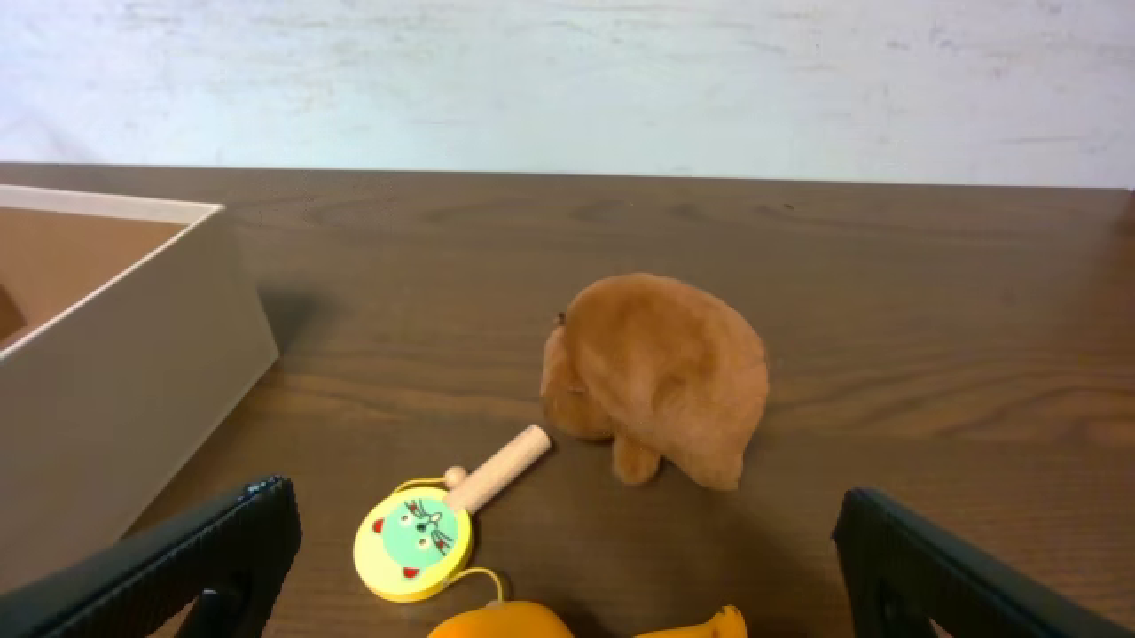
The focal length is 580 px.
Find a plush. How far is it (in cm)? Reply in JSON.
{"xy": [657, 373], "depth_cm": 24.5}
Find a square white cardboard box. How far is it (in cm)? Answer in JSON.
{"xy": [139, 346], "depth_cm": 25.1}
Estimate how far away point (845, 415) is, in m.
0.315
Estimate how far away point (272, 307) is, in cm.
39.7
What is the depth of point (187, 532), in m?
0.074
